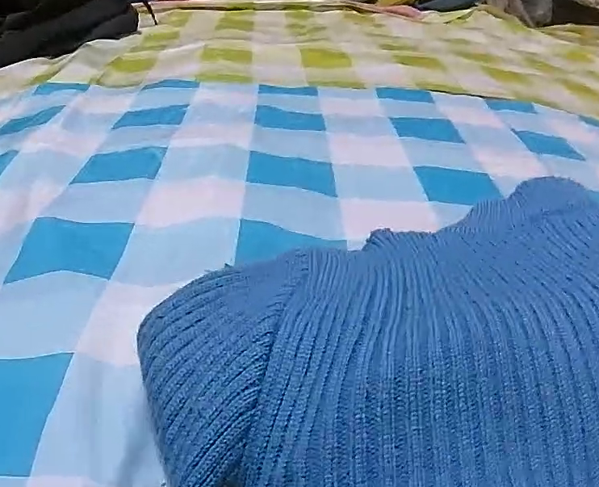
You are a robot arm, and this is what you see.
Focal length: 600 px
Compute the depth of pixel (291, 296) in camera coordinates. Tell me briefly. The distance from the camera to pixel (291, 296) is 6.9 inches.
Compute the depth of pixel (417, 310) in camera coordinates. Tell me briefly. The distance from the camera to pixel (417, 310) is 6.6 inches.
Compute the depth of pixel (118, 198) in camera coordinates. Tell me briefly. The distance from the camera to pixel (118, 198) is 13.3 inches.
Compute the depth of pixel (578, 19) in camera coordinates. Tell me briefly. The distance from the camera to pixel (578, 19) is 65.0 inches.
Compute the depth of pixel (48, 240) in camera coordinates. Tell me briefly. The distance from the camera to pixel (48, 240) is 11.5 inches.
